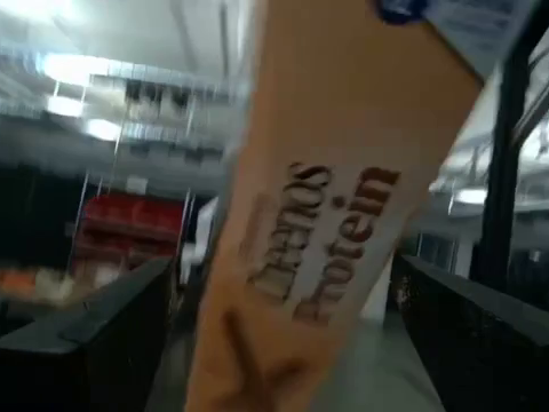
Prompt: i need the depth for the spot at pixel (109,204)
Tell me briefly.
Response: The distance between the lens and the spot at pixel (109,204) is 163.3 in.

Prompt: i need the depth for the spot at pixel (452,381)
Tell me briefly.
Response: The distance between the lens and the spot at pixel (452,381) is 3.3 in.

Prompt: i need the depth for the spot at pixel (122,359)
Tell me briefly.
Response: The distance between the lens and the spot at pixel (122,359) is 2.8 in.

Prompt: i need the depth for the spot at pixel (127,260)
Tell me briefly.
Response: The distance between the lens and the spot at pixel (127,260) is 156.3 in.

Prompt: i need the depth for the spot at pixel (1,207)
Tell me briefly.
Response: The distance between the lens and the spot at pixel (1,207) is 148.6 in.

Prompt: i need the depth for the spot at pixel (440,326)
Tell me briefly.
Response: The distance between the lens and the spot at pixel (440,326) is 3.4 in.

